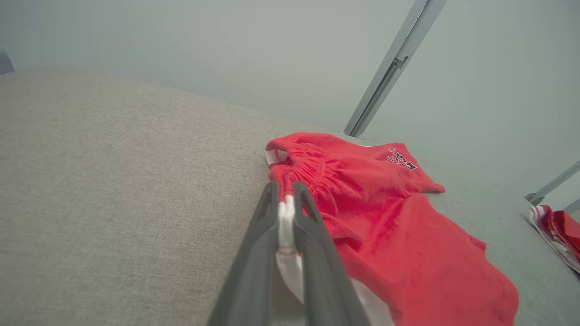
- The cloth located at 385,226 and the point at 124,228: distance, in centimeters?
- Approximately 22.7 cm
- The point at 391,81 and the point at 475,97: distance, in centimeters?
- Approximately 29.4 cm
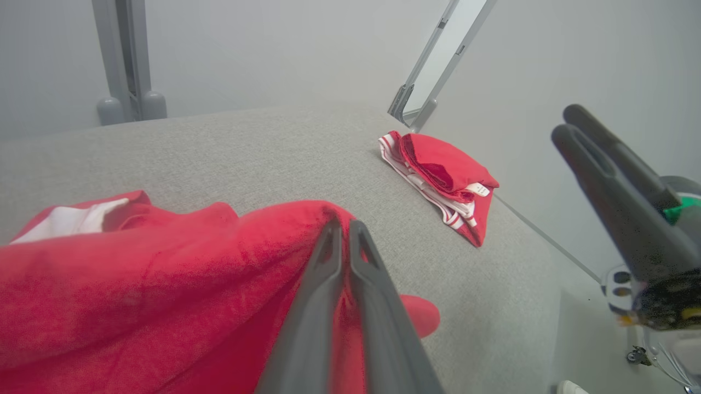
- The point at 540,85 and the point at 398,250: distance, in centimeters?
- Approximately 93.3 cm
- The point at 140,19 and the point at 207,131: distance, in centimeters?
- Approximately 31.0 cm
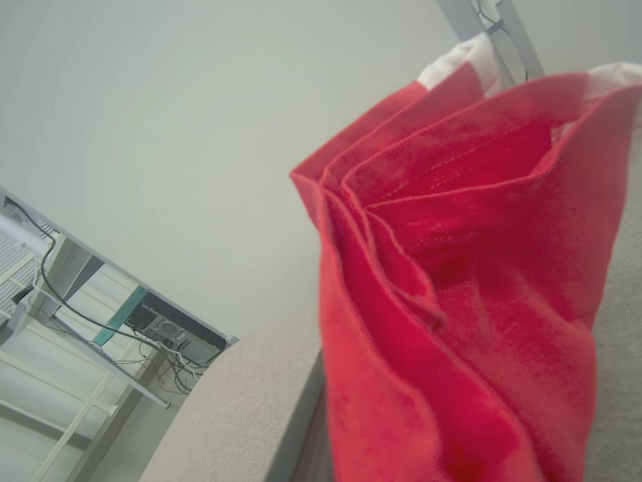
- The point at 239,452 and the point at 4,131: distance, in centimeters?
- Approximately 90.2 cm
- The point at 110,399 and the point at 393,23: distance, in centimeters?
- Approximately 234.0 cm
